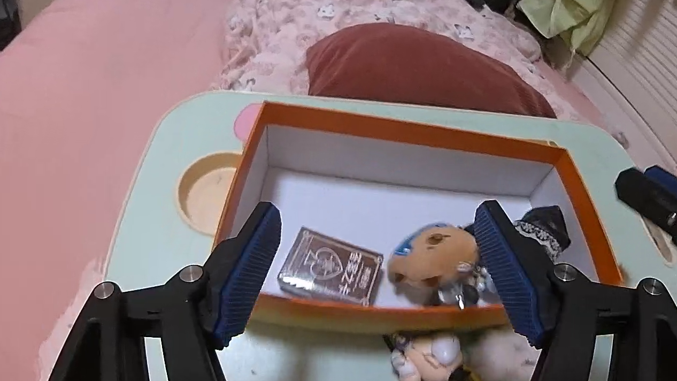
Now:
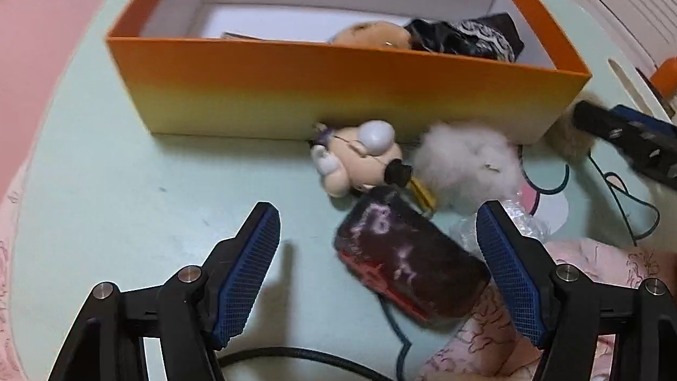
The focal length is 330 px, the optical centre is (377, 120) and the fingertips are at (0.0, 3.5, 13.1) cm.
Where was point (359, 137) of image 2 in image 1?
[433, 352]
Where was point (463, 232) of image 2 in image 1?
out of view
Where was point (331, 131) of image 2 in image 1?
[409, 342]
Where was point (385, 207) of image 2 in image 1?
out of view
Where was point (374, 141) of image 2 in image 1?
[445, 356]
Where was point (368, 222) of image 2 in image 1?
out of view
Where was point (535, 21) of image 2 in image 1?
[580, 209]
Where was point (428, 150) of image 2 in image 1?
[483, 354]
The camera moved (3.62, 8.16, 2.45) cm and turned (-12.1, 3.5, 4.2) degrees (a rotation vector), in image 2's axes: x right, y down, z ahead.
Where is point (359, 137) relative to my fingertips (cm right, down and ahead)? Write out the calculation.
In image 1: (433, 352)
Lens distortion: too large to triangulate
Depth: about 14.3 cm
Right of the camera = (x - centre x) * depth / focal length = (359 - 377) * 14.3 / 330 = -0.8 cm
Down from the camera = (y - centre y) * depth / focal length = (137 - 120) * 14.3 / 330 = 0.7 cm
From the fingertips = (right, down, depth) - fingertips = (-0.8, 0.7, 14.3) - (0.0, 3.5, 13.1) = (-0.8, -2.8, 1.2) cm
Between the fingers? no
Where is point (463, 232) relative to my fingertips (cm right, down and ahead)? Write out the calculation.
In image 1: out of view, so can't triangulate
Depth: about 14.2 cm
Right of the camera: about 4.0 cm
Down from the camera: about 5.1 cm
From the fingertips = (right, down, depth) - fingertips = (4.0, 5.1, 14.2) - (0.0, 3.5, 13.1) = (4.0, 1.6, 1.1) cm
Between the fingers? no
